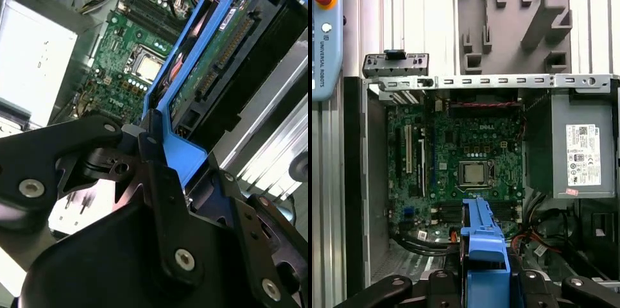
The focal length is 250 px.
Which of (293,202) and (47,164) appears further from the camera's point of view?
(293,202)

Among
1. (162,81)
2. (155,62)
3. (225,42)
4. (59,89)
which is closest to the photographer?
(225,42)

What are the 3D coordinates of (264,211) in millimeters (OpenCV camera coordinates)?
(50, 26, 113)

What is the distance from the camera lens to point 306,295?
85 millimetres

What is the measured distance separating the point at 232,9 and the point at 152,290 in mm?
129

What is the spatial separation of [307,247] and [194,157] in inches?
2.42

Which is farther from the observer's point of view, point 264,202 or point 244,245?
point 264,202

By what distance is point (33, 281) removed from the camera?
2.09 inches

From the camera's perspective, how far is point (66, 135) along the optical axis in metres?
0.093

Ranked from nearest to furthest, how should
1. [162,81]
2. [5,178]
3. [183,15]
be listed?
[5,178] < [162,81] < [183,15]

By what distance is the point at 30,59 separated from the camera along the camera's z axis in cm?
28.8

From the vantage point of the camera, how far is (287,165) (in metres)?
0.551

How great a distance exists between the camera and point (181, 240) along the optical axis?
7.0 cm

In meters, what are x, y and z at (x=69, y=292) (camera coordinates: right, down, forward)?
(-0.018, 0.029, 0.054)

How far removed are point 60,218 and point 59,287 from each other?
25.33 inches

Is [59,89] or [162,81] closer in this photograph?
[162,81]

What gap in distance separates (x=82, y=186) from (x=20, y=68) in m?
0.253

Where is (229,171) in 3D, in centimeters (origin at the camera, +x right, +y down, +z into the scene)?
(10.4, 2.4, 34.8)

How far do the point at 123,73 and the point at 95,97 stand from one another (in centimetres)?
6.8

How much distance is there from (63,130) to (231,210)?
0.071 metres

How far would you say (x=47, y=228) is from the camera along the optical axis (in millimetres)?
72

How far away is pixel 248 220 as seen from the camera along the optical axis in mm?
92

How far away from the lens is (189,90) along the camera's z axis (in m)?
0.139
